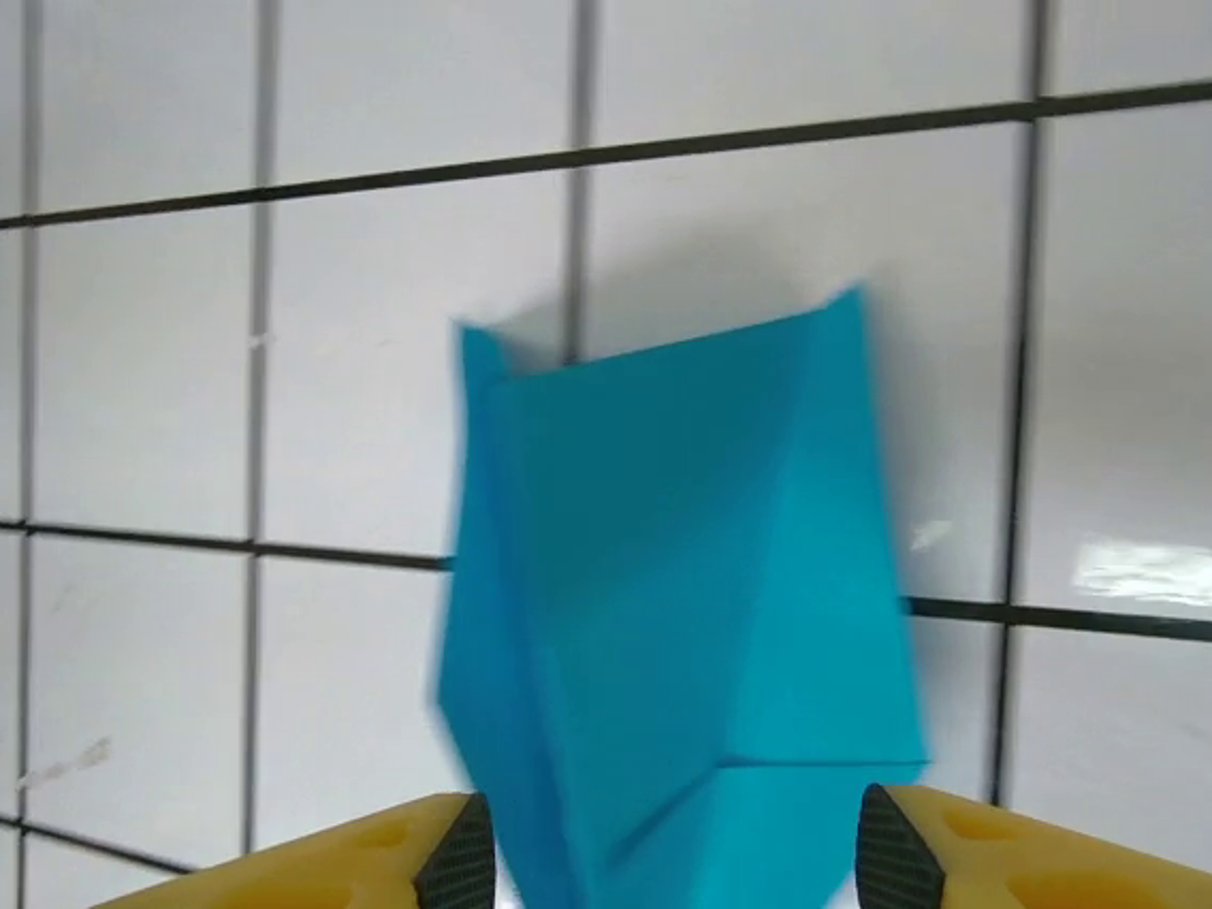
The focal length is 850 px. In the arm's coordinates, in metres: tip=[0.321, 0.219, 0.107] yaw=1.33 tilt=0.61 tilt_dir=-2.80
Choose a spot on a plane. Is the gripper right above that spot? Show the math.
Plane: at (679, 641)
Where the gripper would land: (830, 692)
Gap right in the image ≈ -0.031 m
Gap up in the image ≈ 0.011 m
Image right, in the arm's axes = (cos(yaw), sin(yaw)) = (cos(1.33), sin(1.33)) = (0.238, 0.971)
Image up, in the arm's axes = (-sin(yaw), cos(yaw)) = (-0.971, 0.238)
Move = gap right * image right + gap up * image up = -0.031 * (0.238, 0.971) + 0.011 * (-0.971, 0.238) = (-0.018, -0.027) m
Target = tip + move = (0.321, 0.219) + (-0.018, -0.027) = (0.303, 0.192) m
Distance to move = sqrt((-0.018)^2 + (-0.027)^2) = 0.032 m
Lined up (within 0.02 m)? 0.032 >= 0.02, so no
